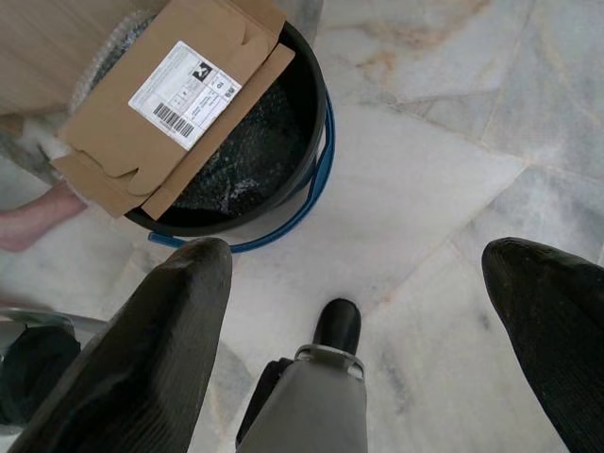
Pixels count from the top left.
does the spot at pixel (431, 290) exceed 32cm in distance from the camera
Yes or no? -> yes
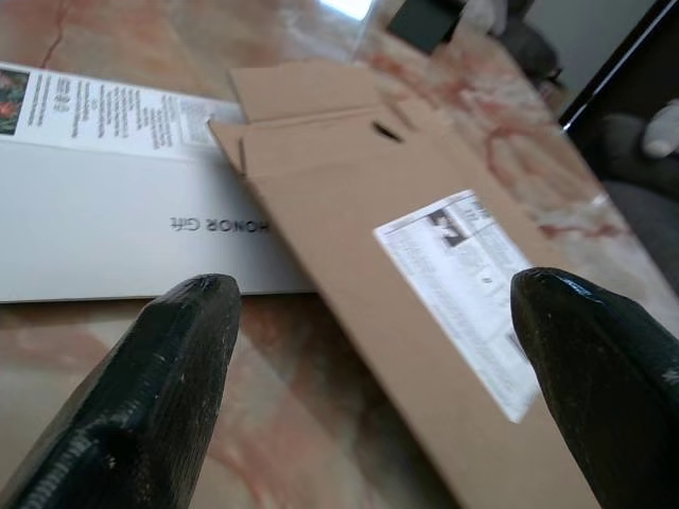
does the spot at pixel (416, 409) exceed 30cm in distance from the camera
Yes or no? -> no
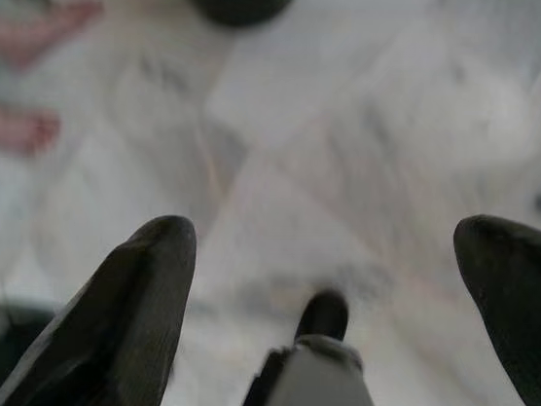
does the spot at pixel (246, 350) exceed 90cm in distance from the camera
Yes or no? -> no
